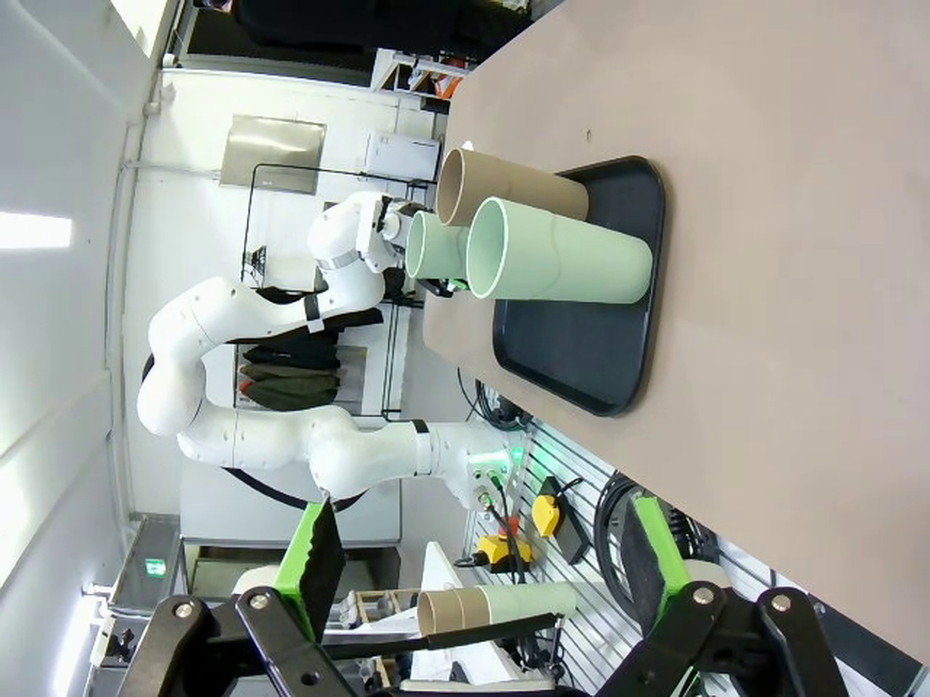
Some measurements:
If you measured the mint green cup at pixel (528,253) with a tape, what would you get along its longest side? I need it in cm. No need to be exact. Digits only. 17
The mint green cup at pixel (528,253): how wide? I need it in cm. No need to be exact. Digits only. 7
need distance the brown cup at pixel (472,177) to the black tray at pixel (583,352)
I need it in cm. No need to be exact. Digits only. 22
Compare the depth of the black tray and the mint green cup at pixel (528,253). Which is farther? black tray
